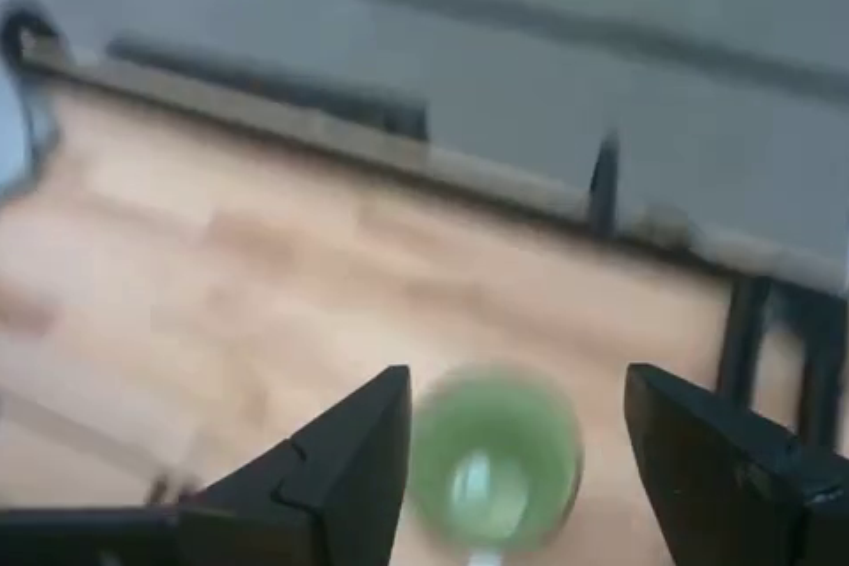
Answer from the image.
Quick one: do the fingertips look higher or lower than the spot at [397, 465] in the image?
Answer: higher
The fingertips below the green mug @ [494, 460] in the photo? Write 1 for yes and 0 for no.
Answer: 0
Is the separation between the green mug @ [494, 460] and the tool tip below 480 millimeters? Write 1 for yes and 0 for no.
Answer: 1
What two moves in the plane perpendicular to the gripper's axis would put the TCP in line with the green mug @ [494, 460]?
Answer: right 9 millimeters / down 180 millimeters
